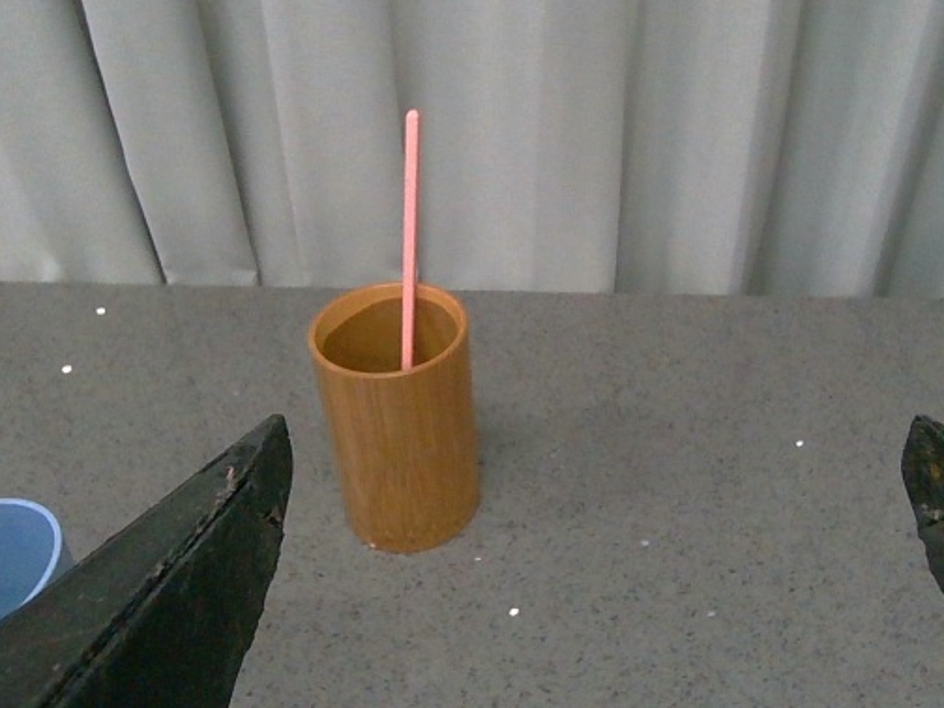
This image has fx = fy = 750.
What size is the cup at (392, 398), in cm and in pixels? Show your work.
Actual span ≈ 15.1 cm
Edge pixels: (384, 283), (405, 552)
Apparent span = √((405 - 384)² + (552 - 283)²) = 270 px
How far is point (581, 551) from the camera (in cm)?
42.0
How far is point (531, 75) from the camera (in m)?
0.553
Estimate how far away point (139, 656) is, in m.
0.067
